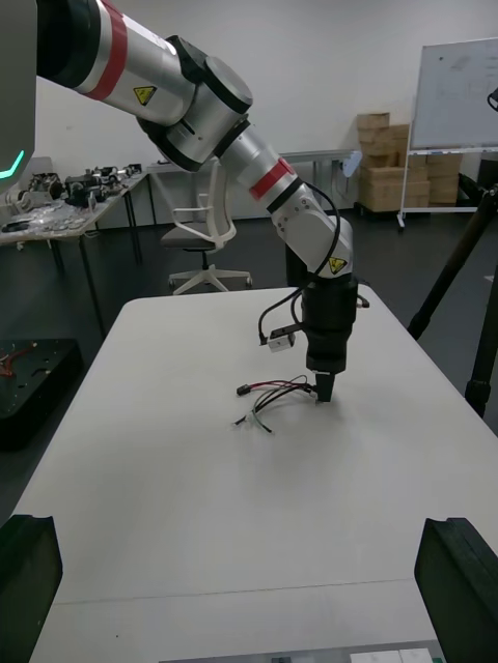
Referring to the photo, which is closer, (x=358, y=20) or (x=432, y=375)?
(x=432, y=375)

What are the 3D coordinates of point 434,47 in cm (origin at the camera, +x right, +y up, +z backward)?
(171.7, 257.4, -362.6)

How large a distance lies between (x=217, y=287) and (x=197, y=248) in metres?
0.433

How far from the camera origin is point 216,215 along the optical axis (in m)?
2.807

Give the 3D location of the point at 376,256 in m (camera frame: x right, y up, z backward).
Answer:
(1.217, 0.701, -3.732)

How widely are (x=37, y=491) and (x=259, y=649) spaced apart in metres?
0.387

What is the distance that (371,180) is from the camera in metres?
4.401

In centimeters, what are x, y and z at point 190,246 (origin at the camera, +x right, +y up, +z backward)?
(-37.0, 60.8, -285.9)

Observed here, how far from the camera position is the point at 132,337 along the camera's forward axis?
1031 mm

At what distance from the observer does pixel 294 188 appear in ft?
1.927

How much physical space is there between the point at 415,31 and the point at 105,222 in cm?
390.3

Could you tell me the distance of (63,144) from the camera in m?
4.406

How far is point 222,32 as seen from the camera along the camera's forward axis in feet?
13.558

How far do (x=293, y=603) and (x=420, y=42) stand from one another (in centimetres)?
535.8

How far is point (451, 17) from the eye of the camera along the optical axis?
4120 mm

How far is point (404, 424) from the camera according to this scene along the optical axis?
0.681m

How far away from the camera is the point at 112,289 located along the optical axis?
10.918 ft

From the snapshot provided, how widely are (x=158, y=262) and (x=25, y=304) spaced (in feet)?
4.052

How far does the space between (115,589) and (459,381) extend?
2.032 metres

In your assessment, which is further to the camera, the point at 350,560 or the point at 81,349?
the point at 81,349

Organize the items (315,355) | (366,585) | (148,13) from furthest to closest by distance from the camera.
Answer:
(148,13) > (315,355) > (366,585)

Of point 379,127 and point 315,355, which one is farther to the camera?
point 379,127

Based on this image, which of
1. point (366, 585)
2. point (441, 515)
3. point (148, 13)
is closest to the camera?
point (366, 585)
